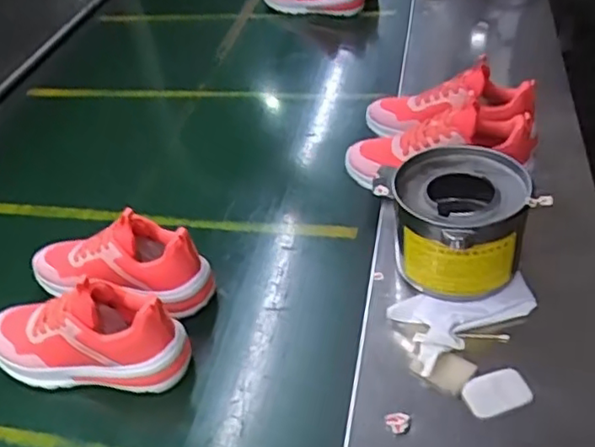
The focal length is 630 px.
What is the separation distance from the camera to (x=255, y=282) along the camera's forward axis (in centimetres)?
78.3

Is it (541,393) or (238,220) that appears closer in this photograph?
(541,393)

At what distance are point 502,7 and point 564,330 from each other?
866 millimetres

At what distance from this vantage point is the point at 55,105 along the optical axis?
4.215 feet

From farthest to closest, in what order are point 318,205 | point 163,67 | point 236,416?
point 163,67, point 318,205, point 236,416

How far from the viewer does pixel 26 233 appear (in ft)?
3.045

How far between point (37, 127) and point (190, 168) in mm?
340

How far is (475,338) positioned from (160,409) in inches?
13.76

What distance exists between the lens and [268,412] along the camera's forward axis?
2.096 feet

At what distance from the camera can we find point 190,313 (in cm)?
73.2

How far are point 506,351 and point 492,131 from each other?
0.981 feet

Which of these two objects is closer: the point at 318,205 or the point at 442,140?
the point at 442,140

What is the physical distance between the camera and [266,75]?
1495 millimetres

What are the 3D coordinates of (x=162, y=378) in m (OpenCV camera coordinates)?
(-0.142, 0.162, 0.657)

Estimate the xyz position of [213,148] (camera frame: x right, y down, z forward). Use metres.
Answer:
(-0.188, -0.169, 1.403)

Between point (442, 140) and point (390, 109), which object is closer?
point (442, 140)

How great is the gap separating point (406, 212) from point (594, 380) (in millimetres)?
238

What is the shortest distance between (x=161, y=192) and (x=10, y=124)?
357mm

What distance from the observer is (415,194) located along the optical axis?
683mm

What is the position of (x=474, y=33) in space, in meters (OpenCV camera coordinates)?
(0.390, -0.418, 1.381)

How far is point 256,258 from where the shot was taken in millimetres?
820

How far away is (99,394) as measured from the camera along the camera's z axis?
0.684m

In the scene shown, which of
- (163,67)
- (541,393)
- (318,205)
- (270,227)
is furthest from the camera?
(163,67)
